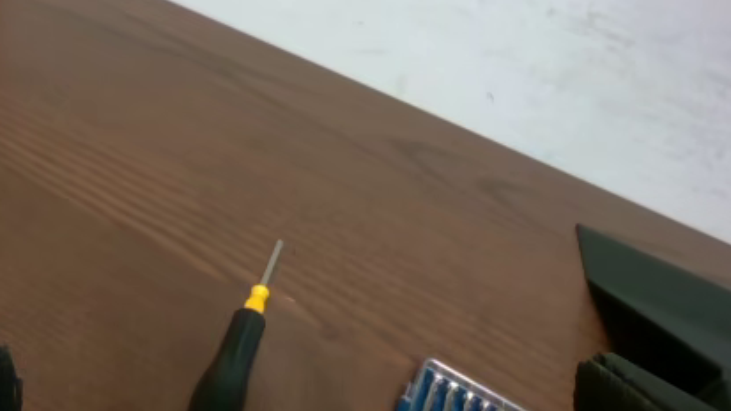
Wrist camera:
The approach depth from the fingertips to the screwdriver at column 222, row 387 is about 4.7 inches.
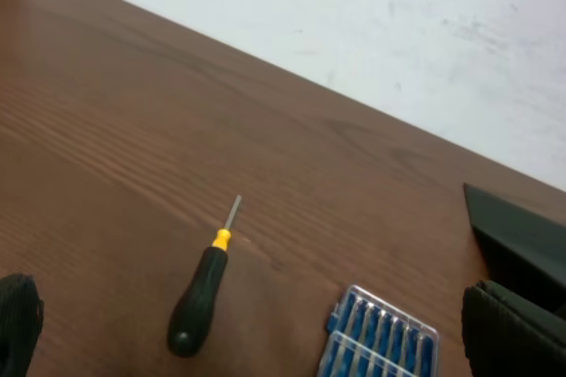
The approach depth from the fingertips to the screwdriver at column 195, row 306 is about 4.7 inches.
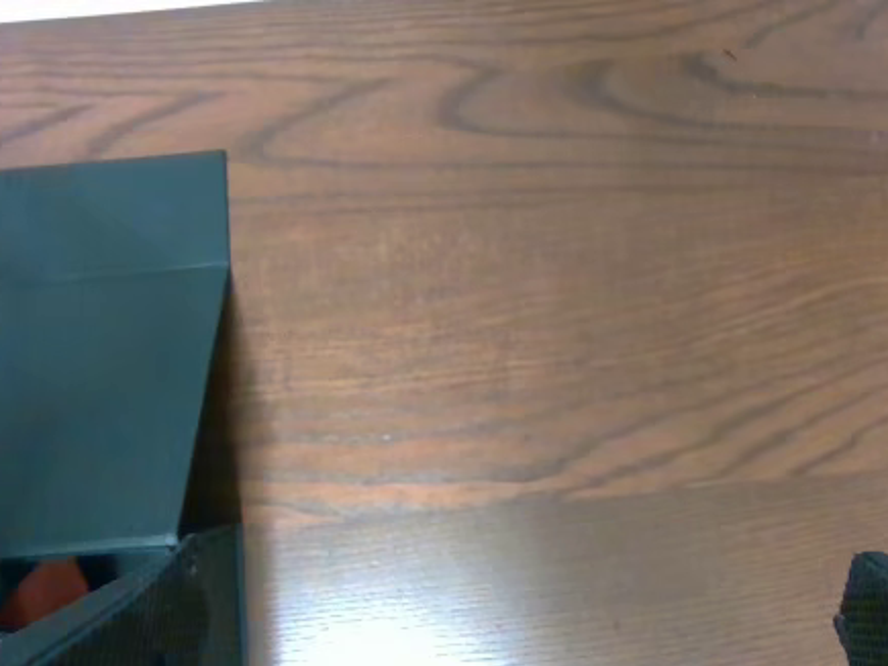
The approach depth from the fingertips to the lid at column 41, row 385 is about 10.7 inches.
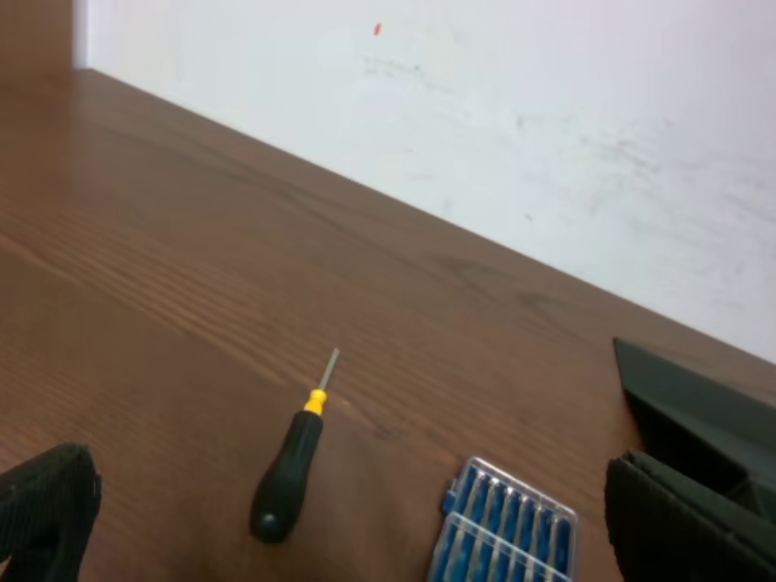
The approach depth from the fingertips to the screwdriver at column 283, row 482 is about 4.7 inches.
